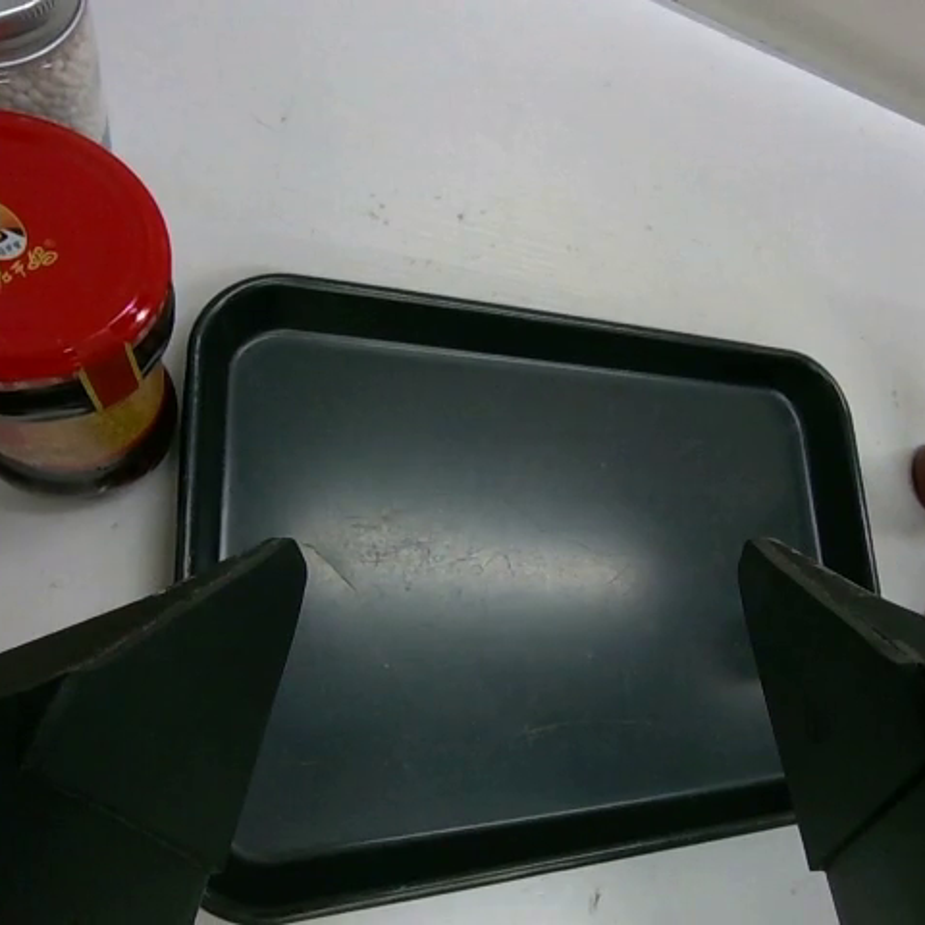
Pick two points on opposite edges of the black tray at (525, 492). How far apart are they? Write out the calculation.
Real size ~ 23.7 cm
Edges: (504, 309), (552, 868)
Size in pixels = sqrt((552 - 504)**2 + (868 - 309)**2) = 561 px
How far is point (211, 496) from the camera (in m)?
0.285
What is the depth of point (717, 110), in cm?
47.9
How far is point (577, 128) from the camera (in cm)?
42.4
